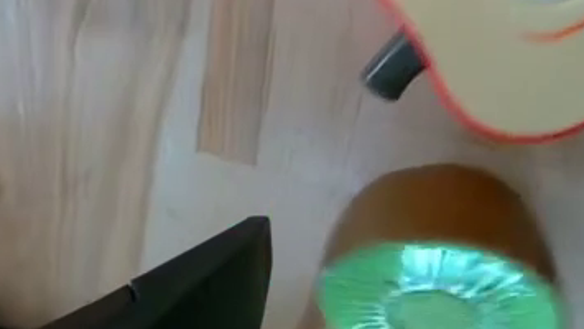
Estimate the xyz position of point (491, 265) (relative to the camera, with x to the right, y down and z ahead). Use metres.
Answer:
(0.036, 0.018, 0.091)

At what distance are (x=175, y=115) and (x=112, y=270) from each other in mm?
56

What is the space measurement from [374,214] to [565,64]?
0.05m

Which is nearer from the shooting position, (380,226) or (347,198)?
(380,226)

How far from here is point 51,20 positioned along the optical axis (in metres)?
0.14

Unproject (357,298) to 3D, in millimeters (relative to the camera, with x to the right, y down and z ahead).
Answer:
(13, 27, 106)

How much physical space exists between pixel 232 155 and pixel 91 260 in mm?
60

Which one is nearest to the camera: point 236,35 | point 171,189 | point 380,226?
point 380,226

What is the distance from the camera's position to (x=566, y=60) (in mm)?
78

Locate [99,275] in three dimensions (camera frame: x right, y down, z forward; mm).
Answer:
(-56, 33, 169)

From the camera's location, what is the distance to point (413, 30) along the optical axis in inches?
3.20

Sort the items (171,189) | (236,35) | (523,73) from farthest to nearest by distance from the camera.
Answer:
1. (171,189)
2. (236,35)
3. (523,73)

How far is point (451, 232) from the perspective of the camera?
9.5 cm

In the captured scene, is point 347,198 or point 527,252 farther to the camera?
point 347,198

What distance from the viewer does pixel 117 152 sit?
0.15 metres

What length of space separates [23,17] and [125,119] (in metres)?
0.03

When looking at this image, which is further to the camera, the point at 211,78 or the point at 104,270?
the point at 104,270

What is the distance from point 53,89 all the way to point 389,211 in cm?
9.2

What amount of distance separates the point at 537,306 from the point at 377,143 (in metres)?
0.05

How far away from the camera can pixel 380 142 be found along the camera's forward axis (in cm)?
12.6

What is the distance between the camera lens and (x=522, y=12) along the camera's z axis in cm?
7.7

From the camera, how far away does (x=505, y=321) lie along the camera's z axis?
9.6 centimetres

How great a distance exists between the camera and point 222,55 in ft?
0.42
